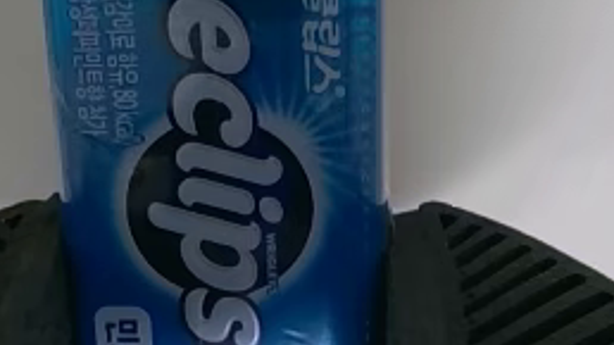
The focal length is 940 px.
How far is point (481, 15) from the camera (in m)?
0.14
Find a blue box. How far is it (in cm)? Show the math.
Pixel: (212, 15)
Edge pixels: (66, 209), (385, 199)
Span in the image = √((385 − 66)² + (209 − 199)²) = 319 px
Real span ≈ 3.6 cm
Depth = focal length × real span / span in the image = 940 × 3.6 / 319 = 10.6 cm
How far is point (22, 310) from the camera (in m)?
0.09
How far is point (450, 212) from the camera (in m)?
0.11
